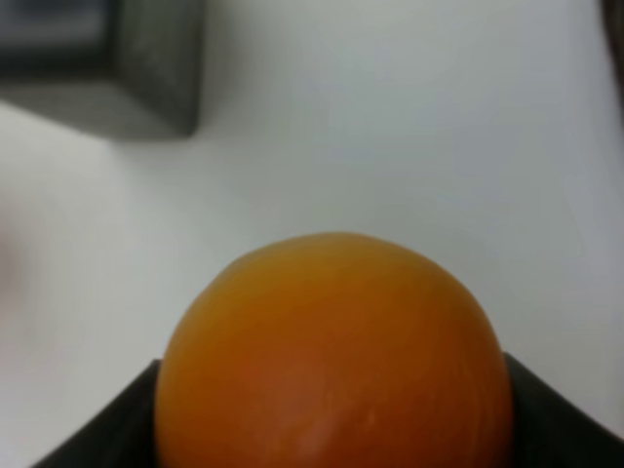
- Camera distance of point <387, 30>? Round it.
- Close to 20 centimeters.
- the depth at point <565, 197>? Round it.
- 20 centimeters.
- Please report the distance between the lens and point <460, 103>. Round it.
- That's 20 centimeters.
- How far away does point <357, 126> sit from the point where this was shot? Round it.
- The camera is 20 centimeters from point <357, 126>.
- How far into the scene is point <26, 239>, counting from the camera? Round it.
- About 20 centimeters.
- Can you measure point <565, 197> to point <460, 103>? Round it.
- Looks like 5 centimeters.
